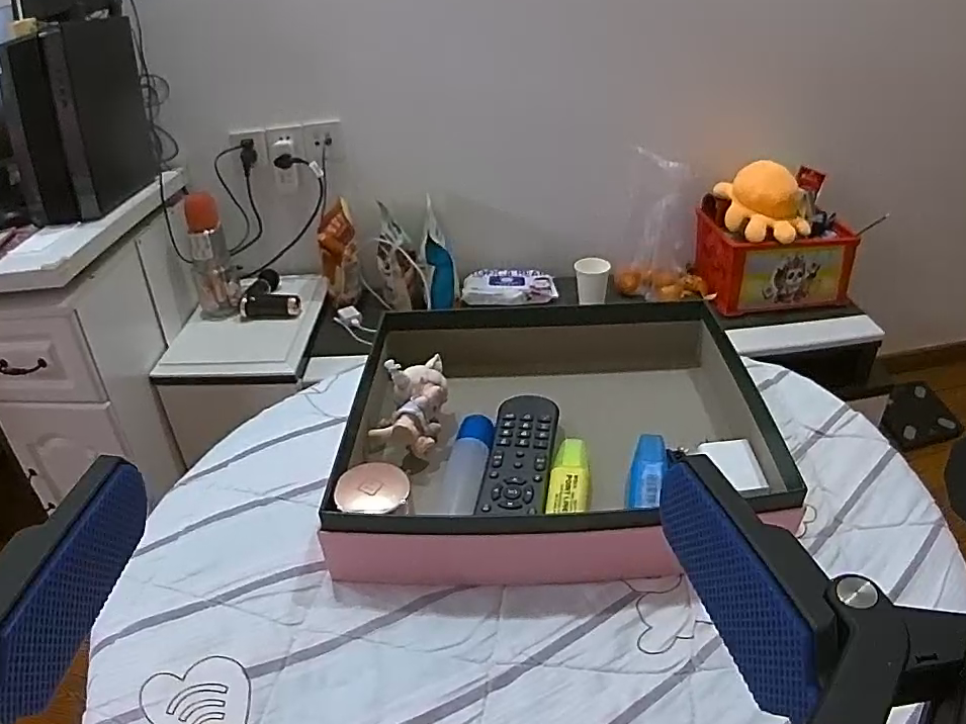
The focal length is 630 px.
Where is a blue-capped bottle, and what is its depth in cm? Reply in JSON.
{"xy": [469, 460], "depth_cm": 39.5}
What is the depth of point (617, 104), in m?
1.191
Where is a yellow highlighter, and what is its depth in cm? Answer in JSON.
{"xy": [571, 475], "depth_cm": 37.6}
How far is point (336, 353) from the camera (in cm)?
117.2
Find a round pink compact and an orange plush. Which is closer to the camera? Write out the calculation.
Round pink compact: pixel (373, 487), depth: about 34.2 cm
Orange plush: pixel (766, 191), depth: about 105.1 cm
Depths: 34.2 < 105.1
Closer to the camera: round pink compact
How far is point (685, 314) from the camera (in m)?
0.485
